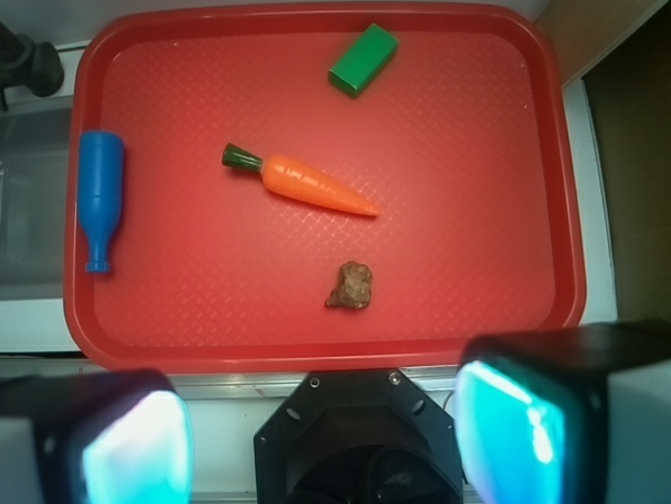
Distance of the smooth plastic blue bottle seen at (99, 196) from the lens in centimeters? around 27.7 centimeters
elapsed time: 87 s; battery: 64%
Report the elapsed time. 87 s
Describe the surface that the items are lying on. The items are lying on a red, textured tray with a raised rim.
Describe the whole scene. Four small objects are spread out with plenty of space between them: a blue bottle, an orange carrot, a green block and a brown lumpy piece. They rest on a red tray with rounded corners. Parts of a dark gripper with glowing blue-white areas show along the bottom edge.
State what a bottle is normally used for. Holding liquids
